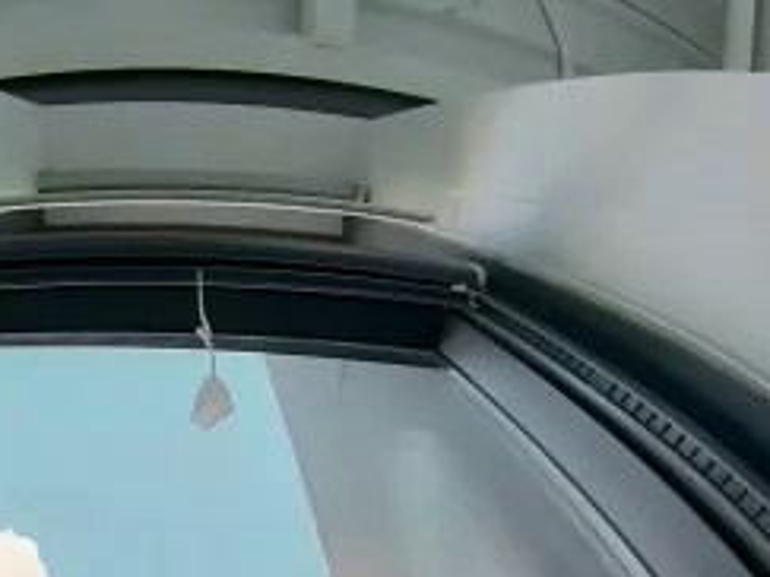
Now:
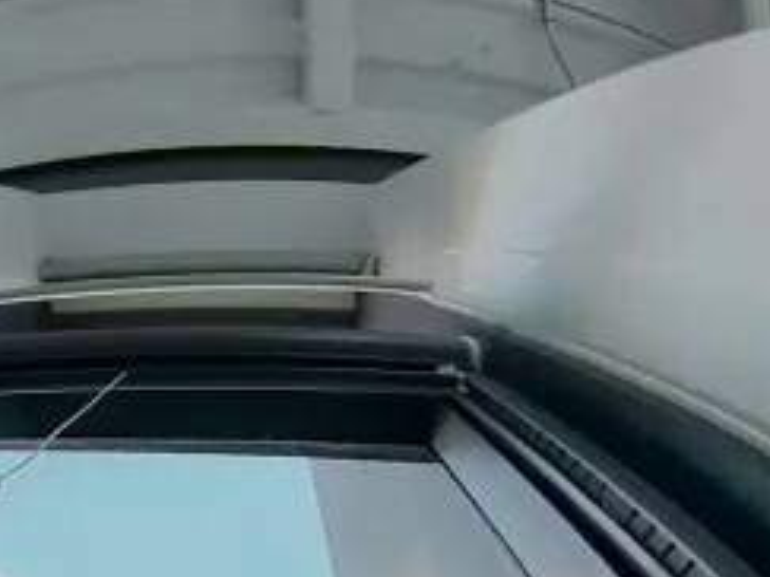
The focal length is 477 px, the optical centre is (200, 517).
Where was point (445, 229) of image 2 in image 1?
[448, 172]
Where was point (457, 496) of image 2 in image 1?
[472, 397]
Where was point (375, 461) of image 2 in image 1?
[385, 363]
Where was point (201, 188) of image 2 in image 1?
[203, 110]
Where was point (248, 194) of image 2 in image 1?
[249, 120]
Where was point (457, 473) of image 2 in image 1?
[472, 376]
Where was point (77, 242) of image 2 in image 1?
[78, 156]
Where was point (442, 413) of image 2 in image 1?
[452, 323]
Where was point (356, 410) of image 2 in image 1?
[387, 318]
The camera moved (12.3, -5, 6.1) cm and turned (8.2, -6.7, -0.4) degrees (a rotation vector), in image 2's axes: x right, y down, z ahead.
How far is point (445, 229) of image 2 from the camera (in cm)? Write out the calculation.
In image 1: (448, 172)
Lens distortion: too large to triangulate
Depth ≈ 56.8 cm
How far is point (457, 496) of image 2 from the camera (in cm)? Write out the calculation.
In image 1: (472, 397)
Lens distortion: too large to triangulate
Depth ≈ 40.0 cm
